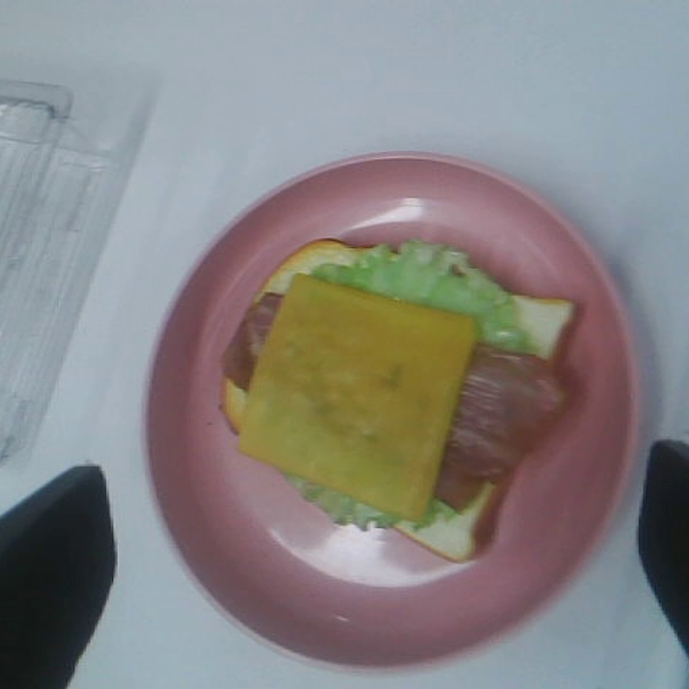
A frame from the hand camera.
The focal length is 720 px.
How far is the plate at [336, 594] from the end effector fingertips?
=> Approx. 197 millimeters.
